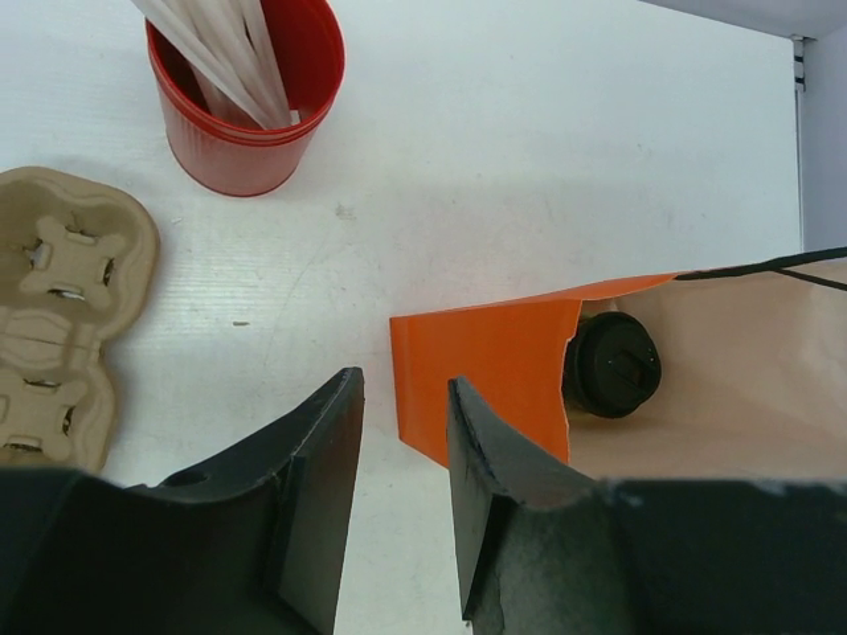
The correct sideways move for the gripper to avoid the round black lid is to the left.
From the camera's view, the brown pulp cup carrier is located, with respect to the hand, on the left.
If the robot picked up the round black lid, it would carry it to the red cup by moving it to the left in the frame.
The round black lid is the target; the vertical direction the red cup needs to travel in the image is down.
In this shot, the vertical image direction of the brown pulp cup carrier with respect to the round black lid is up.
